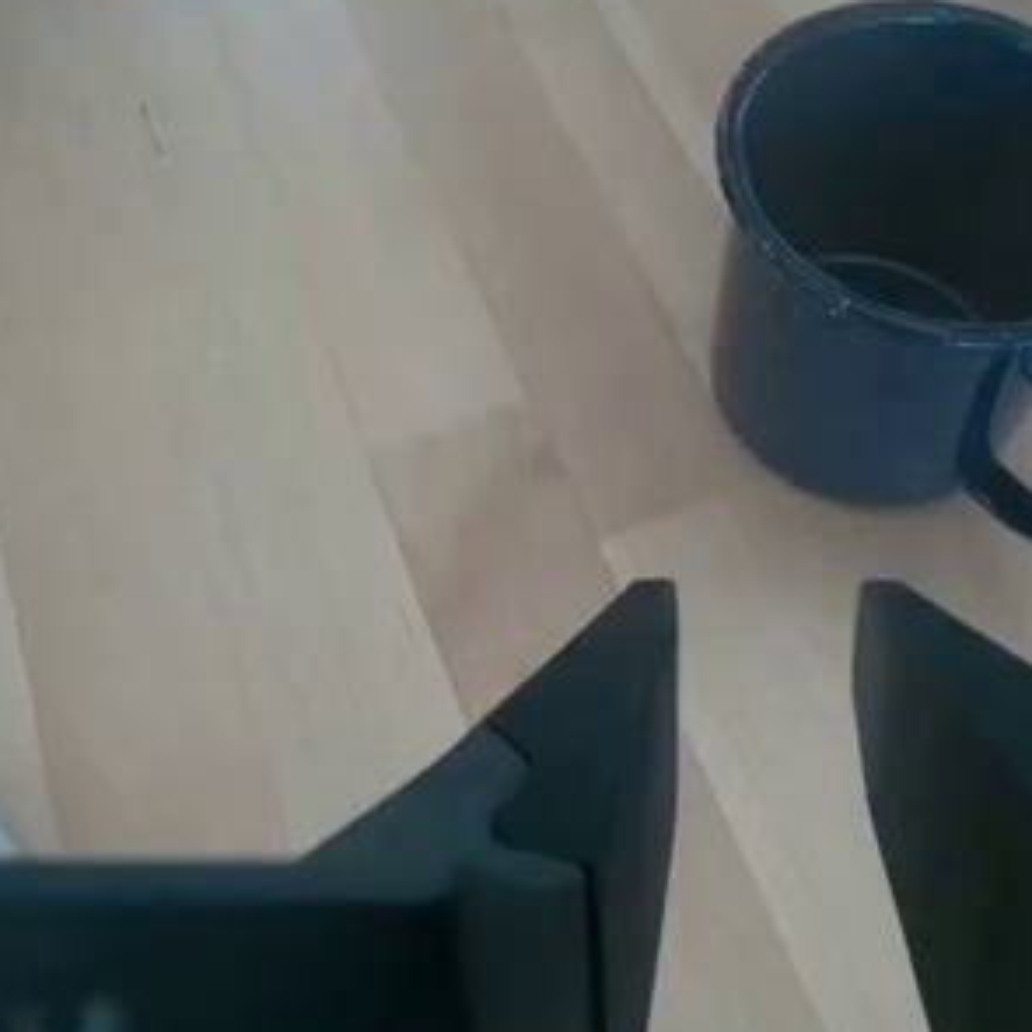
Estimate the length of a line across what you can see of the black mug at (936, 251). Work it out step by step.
Physical span ≈ 12.5 cm
Opposite edges: (912, 502), (961, 4)
Span in pixels = √((961 − 912)² + (502 − 4)²) = 500 px
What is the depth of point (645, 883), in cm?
8.2
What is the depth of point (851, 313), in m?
0.240
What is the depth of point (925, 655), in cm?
8.6
